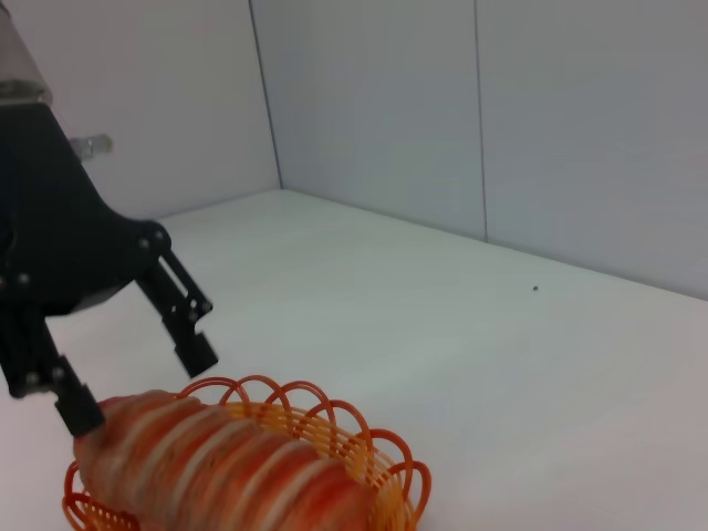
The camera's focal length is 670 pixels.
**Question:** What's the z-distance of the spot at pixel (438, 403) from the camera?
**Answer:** Looks like 15.7 in.

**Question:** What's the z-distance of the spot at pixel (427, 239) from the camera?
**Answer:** Looks like 26.9 in.

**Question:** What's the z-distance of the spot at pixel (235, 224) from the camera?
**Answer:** Looks like 33.0 in.

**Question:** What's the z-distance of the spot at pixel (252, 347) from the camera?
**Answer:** Looks like 19.7 in.

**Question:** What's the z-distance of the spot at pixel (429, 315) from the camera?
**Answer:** Looks like 20.2 in.

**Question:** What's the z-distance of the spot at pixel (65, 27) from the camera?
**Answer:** Looks like 30.9 in.

